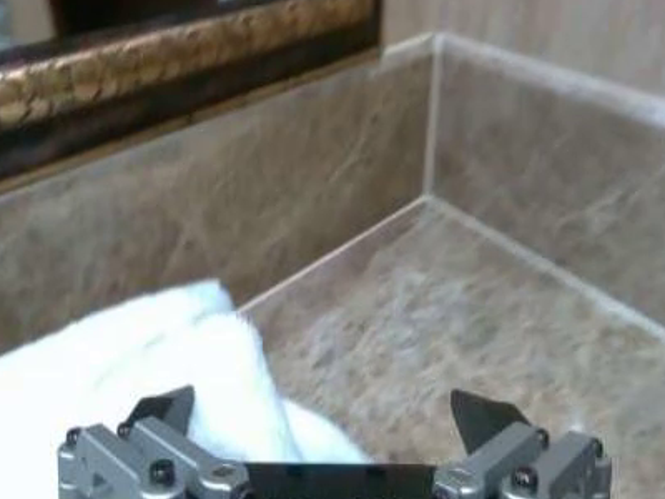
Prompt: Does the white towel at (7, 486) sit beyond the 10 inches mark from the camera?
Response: nope

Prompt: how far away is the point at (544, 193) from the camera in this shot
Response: Depth: 18 inches.

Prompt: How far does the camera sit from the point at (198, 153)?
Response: The depth is 14 inches.

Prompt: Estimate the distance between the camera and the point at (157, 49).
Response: Its depth is about 12 inches.

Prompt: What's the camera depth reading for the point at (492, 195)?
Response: It's 19 inches away.

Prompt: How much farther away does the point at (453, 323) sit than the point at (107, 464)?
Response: Roughly 11 inches farther from the camera.

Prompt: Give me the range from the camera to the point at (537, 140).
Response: Depth: 18 inches.

